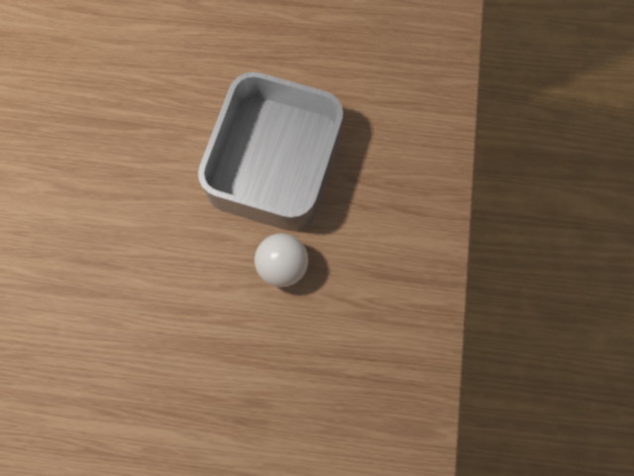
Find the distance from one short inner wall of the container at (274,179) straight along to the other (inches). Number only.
5.4

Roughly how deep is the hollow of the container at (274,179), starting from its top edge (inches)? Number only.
1.9

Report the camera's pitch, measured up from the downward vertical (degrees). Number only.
15

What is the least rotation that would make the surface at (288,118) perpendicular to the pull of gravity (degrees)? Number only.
0

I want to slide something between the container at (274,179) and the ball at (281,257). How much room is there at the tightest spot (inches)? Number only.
0.5

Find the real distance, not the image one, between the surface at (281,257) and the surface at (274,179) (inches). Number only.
4.5

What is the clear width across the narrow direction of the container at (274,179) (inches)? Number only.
4.6

